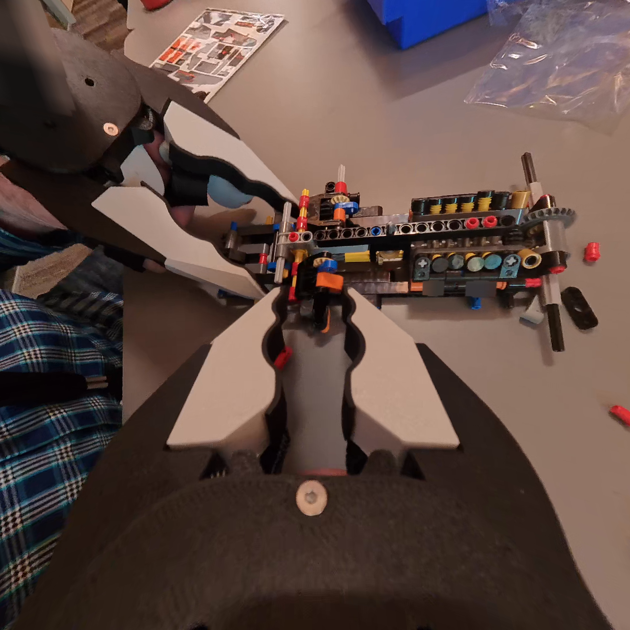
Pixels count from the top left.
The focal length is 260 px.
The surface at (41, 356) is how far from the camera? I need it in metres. 0.16 m.
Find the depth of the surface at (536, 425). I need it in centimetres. It's roughly 13 cm from the lens.
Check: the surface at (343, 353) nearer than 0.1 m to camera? Nope
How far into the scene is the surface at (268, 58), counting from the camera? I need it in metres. Maybe 0.29 m.
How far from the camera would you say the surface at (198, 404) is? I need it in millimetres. The camera is 71 mm from the surface at (198, 404).
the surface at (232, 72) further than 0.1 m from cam Yep
